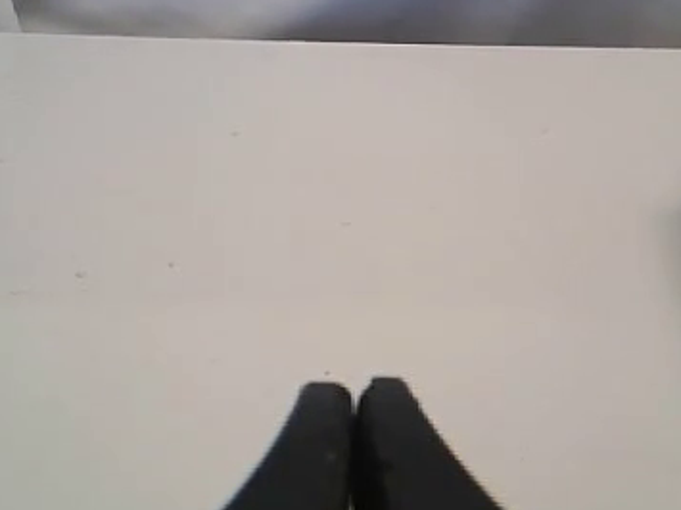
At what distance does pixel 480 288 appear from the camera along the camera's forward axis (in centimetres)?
44.0

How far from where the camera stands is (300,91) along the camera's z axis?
0.620 metres

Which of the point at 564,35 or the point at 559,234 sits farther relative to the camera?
the point at 564,35

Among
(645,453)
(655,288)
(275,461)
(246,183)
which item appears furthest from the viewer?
(246,183)

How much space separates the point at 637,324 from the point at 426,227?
0.118m

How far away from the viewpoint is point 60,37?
700mm

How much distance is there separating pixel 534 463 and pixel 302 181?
0.229 metres

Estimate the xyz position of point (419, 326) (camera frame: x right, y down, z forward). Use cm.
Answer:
(3.5, 3.2, 41.8)

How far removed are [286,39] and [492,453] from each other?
0.571 m

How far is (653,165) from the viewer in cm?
53.3

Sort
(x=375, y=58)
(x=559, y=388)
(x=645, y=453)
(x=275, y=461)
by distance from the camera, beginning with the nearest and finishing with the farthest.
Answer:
(x=275, y=461)
(x=645, y=453)
(x=559, y=388)
(x=375, y=58)

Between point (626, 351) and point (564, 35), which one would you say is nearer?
point (626, 351)

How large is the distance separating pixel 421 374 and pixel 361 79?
0.293 meters

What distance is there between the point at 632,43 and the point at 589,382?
528 millimetres

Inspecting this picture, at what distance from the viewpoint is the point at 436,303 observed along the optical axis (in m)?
0.431

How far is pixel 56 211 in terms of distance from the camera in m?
0.500

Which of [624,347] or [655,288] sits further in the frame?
[655,288]

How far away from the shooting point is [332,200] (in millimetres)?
507

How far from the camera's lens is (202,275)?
45.2cm

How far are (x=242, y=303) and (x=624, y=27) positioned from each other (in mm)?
536

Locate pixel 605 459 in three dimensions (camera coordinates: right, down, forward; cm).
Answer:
(9.8, 7.6, 35.3)

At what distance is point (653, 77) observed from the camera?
630 mm

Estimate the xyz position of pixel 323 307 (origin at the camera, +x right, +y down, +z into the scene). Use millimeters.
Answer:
(-8, 24, 430)
